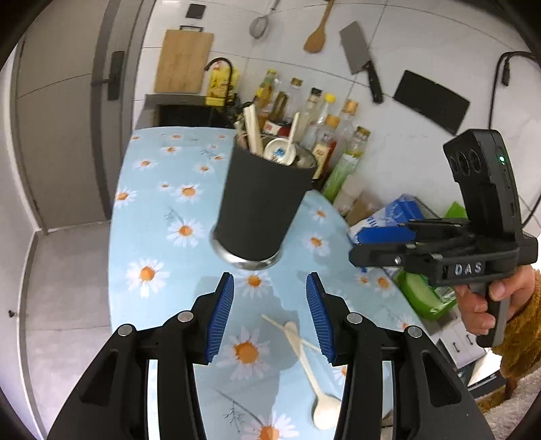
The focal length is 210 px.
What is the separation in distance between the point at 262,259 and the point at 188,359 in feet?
0.816

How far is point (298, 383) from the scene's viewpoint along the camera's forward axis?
0.632 ft

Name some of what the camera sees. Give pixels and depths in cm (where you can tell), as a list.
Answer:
- cream spoon [326,411]
- white cartoon spoon [280,152]: 28.7 cm
- black utensil holder [260,206]: 23.6 cm
- green packet [423,297]: 31.3 cm
- daisy tablecloth [152,209]: 32.1 cm

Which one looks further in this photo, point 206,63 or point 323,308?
point 206,63

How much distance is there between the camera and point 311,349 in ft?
0.760

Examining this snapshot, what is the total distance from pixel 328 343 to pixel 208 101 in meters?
1.195

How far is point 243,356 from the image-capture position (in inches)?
8.03

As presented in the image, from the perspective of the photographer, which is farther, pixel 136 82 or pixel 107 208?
pixel 107 208

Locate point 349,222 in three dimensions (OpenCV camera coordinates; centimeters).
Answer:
(17.9, -0.9, 45.9)

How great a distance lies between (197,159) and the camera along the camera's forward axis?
0.488 metres

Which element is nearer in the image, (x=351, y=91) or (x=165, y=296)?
(x=165, y=296)

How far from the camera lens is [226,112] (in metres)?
0.903

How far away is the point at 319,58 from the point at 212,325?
759 mm

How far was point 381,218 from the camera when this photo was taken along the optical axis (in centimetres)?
38.3

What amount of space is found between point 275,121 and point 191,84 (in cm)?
66.8

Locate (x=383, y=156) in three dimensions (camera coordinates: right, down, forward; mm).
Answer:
(264, -164, 422)

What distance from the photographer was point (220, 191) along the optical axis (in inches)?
16.41

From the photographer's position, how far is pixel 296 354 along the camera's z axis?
0.221 metres
